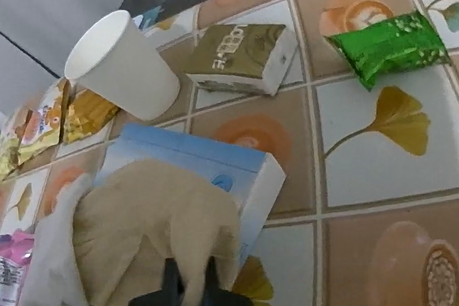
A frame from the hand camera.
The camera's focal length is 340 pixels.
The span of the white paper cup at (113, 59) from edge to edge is 5.6 centimeters.
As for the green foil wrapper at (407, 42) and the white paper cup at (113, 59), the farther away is the white paper cup.
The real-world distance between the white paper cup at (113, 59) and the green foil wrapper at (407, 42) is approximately 19.6 centimeters.
